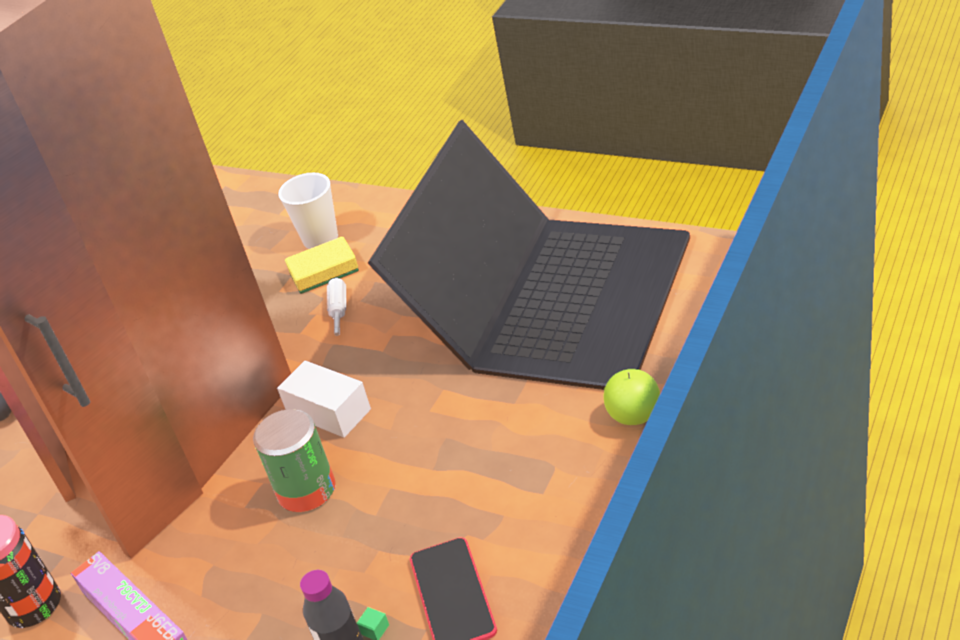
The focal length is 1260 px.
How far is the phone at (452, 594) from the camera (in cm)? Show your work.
Real size ≈ 6.8 cm
Edges: (423, 604), (482, 585)
Apparent size = sqrt((482 - 423)^2 + (604 - 585)^2) = 62 px
Depth = focal length * real size / apparent size = 1260 * 6.8 / 62 = 138.2 cm
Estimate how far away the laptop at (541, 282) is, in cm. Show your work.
Real size ≈ 36.9 cm
Edges: (400, 212), (652, 337)
Apparent size = sqrt((652 - 400)^2 + (337 - 212)^2) = 281 px
Depth = focal length * real size / apparent size = 1260 * 36.9 / 281 = 165.5 cm
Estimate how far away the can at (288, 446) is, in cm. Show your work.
Real size ≈ 12.5 cm
Edges: (276, 412), (312, 509)
Apparent size = sqrt((312 - 276)^2 + (509 - 412)^2) = 103 px
Depth = focal length * real size / apparent size = 1260 * 12.5 / 103 = 152.9 cm
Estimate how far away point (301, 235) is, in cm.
192.0
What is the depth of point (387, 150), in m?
3.448
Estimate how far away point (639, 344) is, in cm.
162.6
